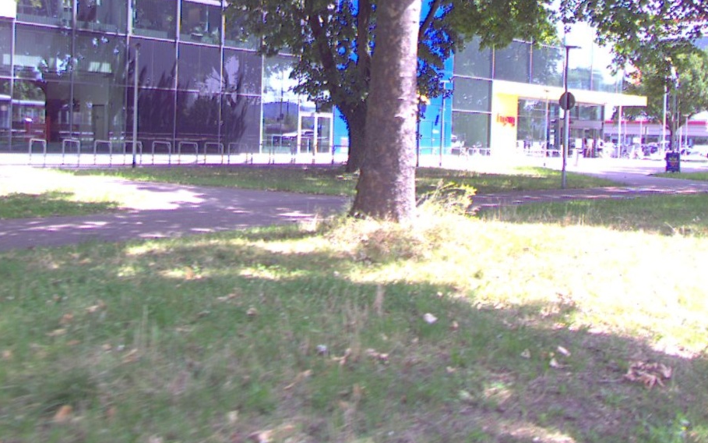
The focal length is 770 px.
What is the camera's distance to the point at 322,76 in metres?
27.6

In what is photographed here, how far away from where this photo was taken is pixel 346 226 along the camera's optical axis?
865cm

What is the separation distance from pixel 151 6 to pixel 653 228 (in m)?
33.1

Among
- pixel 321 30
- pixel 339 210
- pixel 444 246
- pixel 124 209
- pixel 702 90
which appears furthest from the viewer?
pixel 702 90

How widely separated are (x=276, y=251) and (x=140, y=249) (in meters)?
1.51

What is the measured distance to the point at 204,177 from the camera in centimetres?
2386

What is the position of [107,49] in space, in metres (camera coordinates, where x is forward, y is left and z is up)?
(39.19, 13.05, 8.70)

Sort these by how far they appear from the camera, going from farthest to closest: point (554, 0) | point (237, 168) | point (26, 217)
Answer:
point (554, 0) → point (237, 168) → point (26, 217)

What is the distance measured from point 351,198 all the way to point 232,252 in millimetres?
1934

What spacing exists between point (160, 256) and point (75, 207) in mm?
7652

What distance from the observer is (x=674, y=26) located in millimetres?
31488

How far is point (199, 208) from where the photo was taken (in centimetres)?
1490

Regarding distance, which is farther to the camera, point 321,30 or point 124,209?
point 321,30

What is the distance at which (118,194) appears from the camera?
1636 cm

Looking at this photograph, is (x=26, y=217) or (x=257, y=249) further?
(x=26, y=217)

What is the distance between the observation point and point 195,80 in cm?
3626

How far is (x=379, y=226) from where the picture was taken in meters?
8.49

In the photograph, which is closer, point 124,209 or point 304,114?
point 124,209

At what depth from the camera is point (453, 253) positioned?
785 centimetres

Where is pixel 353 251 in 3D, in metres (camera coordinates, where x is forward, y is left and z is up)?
(8.04, 0.03, -0.28)

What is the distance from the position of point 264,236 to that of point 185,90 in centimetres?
2852

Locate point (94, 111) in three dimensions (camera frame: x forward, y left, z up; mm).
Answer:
(43431, 15144, 6081)

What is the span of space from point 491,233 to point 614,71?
26.9 metres
